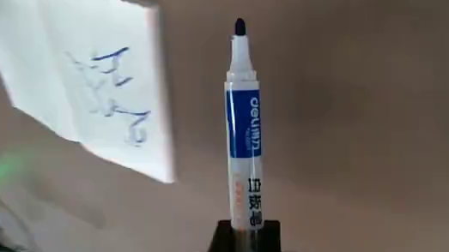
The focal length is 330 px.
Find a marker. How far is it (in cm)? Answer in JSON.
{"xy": [242, 86], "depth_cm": 13.3}
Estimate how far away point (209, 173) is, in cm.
36.1
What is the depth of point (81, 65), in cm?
34.5
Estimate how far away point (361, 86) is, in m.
0.23
